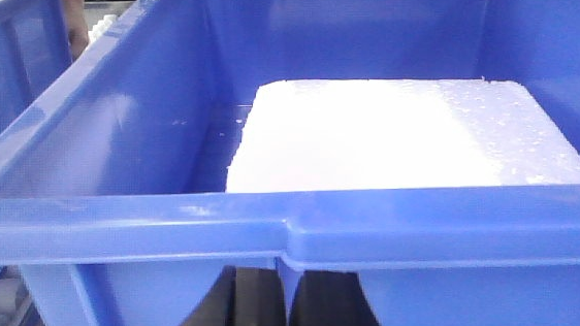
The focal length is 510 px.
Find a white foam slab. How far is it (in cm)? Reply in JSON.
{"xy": [400, 137], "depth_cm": 39.3}
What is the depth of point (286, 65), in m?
0.596
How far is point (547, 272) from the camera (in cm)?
17.8
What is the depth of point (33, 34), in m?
0.515
